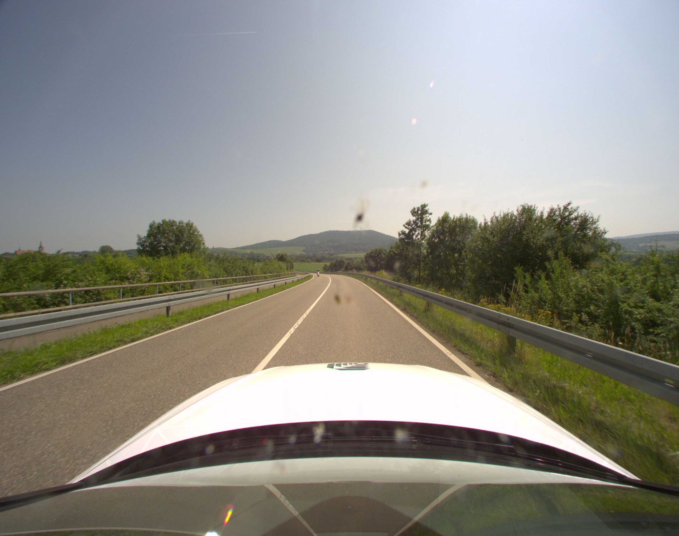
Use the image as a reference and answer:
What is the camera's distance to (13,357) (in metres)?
4.08

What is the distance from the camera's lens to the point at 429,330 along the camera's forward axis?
582 cm

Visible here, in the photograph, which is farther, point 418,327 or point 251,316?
point 251,316

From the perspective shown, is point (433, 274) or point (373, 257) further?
point (373, 257)

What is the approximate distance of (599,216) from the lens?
8.69m

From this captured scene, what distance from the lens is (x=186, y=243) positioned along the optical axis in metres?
19.4

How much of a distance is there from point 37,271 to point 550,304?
17.2 m

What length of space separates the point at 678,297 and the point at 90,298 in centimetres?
1695

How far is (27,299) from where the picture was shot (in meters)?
8.17

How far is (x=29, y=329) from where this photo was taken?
4.24 m

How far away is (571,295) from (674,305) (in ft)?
6.22

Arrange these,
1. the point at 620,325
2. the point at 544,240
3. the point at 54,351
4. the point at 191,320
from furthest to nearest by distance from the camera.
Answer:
the point at 544,240 → the point at 191,320 → the point at 620,325 → the point at 54,351

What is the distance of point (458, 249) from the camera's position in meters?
17.1

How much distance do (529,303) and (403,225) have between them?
14.3 meters

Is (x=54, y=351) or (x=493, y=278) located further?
(x=493, y=278)

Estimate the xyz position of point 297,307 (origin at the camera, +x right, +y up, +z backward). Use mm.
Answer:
(-1828, -1576, -9986)

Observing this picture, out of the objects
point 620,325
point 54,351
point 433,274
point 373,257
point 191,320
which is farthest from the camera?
point 373,257

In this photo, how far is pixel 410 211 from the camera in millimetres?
19693

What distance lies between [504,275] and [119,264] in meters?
17.5

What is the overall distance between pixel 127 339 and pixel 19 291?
20.8 ft

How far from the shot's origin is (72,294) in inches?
369

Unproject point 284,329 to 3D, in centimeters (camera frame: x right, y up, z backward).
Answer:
(-148, -155, -634)

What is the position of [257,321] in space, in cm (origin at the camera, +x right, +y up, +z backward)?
(-251, -156, -731)
